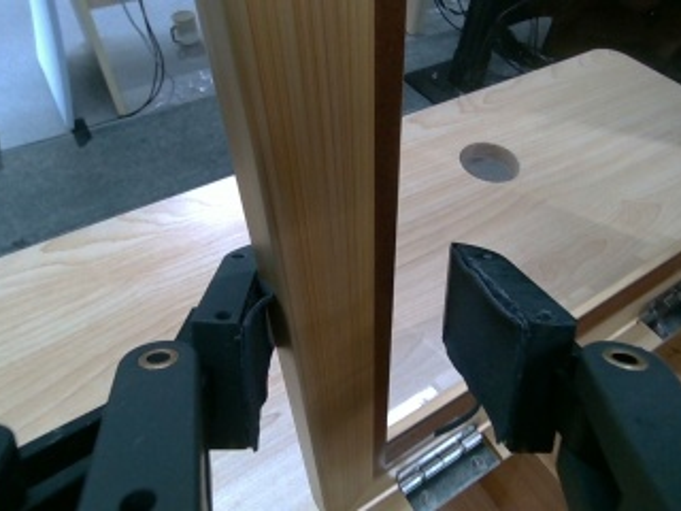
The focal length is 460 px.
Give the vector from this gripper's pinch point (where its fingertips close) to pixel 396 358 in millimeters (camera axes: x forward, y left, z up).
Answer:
(163, -29, -54)

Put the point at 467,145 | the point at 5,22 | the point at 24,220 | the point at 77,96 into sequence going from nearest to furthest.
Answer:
the point at 467,145
the point at 24,220
the point at 77,96
the point at 5,22

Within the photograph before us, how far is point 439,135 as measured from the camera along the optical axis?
1.347 ft

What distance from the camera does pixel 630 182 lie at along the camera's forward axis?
382 mm

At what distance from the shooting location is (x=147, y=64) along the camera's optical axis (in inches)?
64.93

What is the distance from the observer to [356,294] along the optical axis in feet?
0.274

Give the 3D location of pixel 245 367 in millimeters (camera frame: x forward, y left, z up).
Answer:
(73, 15, -18)

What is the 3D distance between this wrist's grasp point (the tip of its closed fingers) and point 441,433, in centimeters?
9.2

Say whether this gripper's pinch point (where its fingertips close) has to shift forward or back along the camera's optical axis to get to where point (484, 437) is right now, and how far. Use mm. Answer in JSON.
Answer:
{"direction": "forward", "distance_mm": 63}

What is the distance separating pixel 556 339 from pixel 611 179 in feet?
1.213

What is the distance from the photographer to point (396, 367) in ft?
0.898

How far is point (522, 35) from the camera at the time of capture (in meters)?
1.637

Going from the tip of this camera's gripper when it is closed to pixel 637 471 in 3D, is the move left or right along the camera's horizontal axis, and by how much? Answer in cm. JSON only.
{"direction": "right", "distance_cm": 2.9}

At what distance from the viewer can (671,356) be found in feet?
0.874

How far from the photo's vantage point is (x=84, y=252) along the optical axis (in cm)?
31.3

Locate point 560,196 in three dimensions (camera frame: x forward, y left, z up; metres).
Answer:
(0.369, -0.172, 0.046)

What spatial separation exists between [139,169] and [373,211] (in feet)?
4.587

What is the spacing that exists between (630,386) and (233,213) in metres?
0.306

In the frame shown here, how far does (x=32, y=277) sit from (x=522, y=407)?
1.061ft

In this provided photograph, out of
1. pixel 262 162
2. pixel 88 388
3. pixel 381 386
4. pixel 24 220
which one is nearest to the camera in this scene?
pixel 262 162

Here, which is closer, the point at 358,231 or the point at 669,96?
the point at 358,231

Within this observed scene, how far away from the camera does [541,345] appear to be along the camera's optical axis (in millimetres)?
74

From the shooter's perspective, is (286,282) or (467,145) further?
(467,145)

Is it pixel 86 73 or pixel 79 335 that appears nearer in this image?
pixel 79 335

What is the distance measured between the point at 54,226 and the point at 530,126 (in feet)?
3.889

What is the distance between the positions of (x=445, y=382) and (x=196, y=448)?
236 mm

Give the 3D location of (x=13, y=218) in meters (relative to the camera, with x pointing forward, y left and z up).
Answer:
(1.182, 0.867, 0.099)
